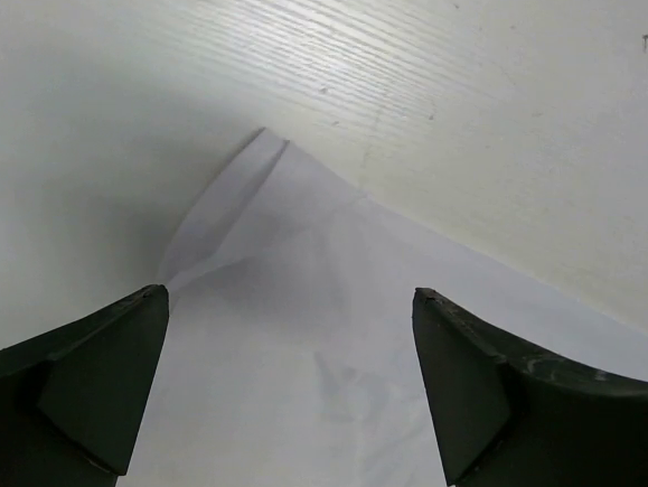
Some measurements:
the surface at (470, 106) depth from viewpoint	11 inches
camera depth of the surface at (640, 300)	14 inches
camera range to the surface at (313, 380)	13 inches
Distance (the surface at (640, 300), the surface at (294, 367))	11 inches
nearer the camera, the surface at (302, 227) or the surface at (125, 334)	the surface at (125, 334)
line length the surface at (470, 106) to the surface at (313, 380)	8 inches
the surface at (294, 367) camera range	12 inches
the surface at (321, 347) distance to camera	12 inches
